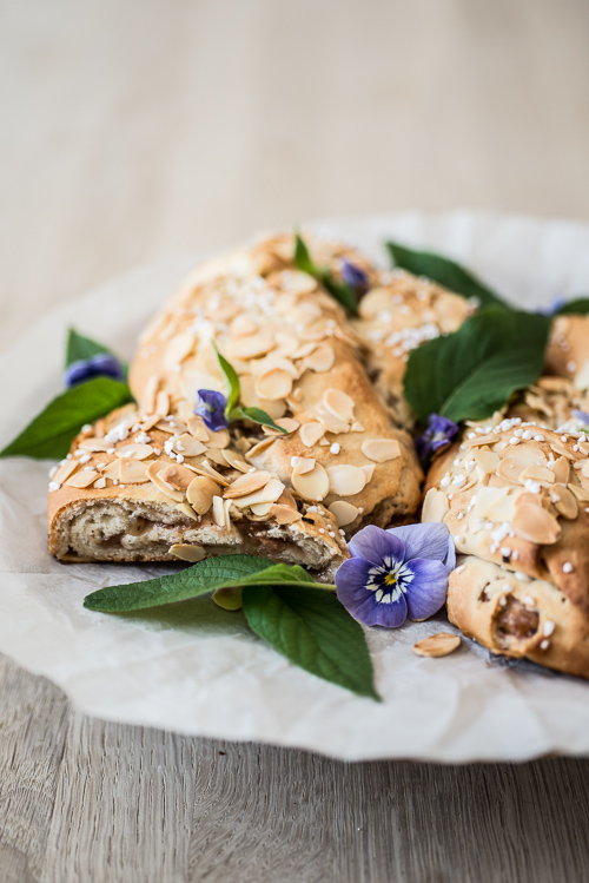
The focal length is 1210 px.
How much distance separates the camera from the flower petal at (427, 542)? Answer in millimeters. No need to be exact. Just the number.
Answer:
401
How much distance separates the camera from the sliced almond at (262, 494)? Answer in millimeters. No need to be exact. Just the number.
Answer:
396
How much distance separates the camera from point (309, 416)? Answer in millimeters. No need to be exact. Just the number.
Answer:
426
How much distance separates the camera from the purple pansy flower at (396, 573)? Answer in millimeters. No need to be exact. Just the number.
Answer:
395
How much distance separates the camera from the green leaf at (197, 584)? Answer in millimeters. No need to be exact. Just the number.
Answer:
383
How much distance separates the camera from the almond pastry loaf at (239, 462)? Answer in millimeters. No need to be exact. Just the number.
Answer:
412
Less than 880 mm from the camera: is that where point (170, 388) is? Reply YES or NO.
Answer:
YES
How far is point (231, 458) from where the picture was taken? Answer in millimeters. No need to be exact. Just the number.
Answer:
412
